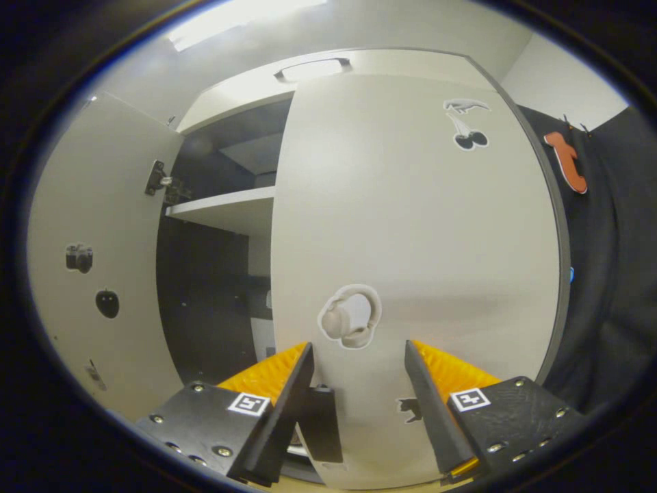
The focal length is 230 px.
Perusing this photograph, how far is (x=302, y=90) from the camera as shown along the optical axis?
0.596 ft

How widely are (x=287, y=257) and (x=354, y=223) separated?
0.055 m

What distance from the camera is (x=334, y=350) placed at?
14.0cm

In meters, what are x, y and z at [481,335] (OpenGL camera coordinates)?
(0.109, -0.074, -0.118)

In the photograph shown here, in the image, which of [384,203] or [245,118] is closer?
[384,203]

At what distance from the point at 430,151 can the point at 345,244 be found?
10.8cm

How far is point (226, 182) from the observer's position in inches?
16.55

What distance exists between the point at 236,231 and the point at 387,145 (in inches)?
15.88

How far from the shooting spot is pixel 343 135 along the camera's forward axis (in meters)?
0.161

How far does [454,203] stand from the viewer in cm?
13.6

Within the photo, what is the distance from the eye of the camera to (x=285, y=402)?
0.071 meters

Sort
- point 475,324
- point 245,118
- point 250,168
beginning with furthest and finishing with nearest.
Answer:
1. point 250,168
2. point 245,118
3. point 475,324

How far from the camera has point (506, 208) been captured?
4.97 inches

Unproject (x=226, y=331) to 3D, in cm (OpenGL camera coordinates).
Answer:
(-23.1, -20.7, -41.1)

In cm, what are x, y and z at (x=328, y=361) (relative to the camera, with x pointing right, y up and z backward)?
(-0.2, -9.4, -13.9)

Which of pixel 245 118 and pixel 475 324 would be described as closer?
pixel 475 324

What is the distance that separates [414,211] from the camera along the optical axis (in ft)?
0.464

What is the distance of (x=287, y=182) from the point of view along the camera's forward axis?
0.537 ft

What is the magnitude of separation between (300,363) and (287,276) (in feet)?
0.225

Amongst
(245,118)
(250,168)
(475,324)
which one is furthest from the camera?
(250,168)

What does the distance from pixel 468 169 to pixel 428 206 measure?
0.054 m

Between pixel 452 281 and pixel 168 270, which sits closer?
pixel 452 281

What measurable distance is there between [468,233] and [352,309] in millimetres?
102
